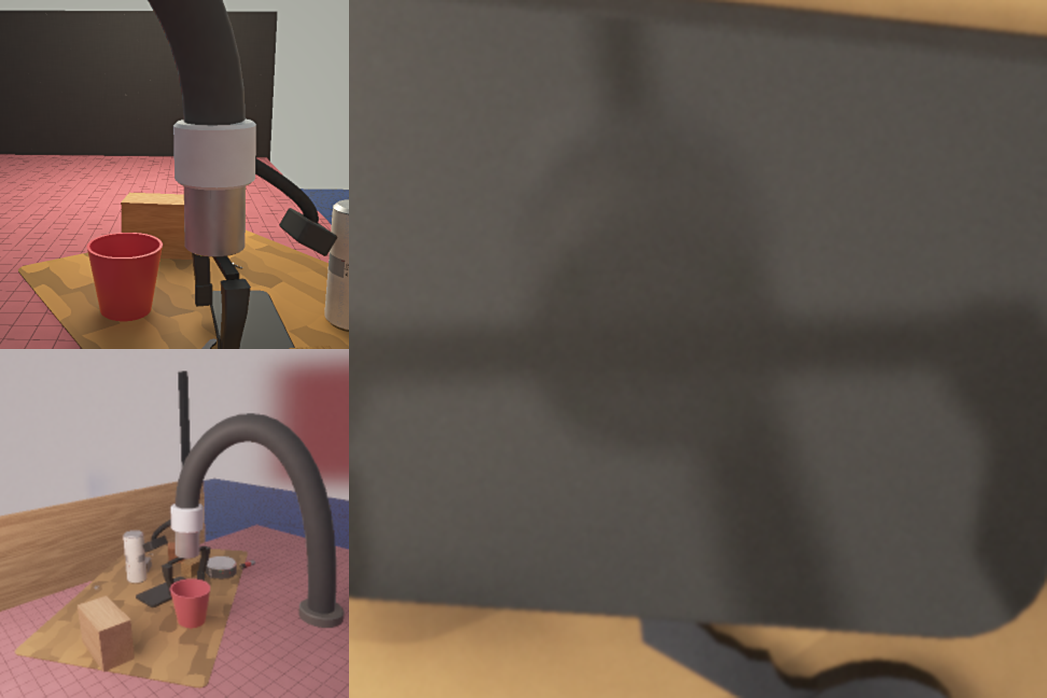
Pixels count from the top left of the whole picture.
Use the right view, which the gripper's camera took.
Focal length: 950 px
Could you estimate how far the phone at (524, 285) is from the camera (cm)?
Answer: 9.8 centimeters
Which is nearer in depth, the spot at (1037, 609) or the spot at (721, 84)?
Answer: The spot at (721, 84)
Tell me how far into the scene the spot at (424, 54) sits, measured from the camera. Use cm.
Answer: 8.7 centimeters
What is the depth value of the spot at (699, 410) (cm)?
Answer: 10.6 centimeters
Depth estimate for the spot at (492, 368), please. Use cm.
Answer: 10.2 centimeters
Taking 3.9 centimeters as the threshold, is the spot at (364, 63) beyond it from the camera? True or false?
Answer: True
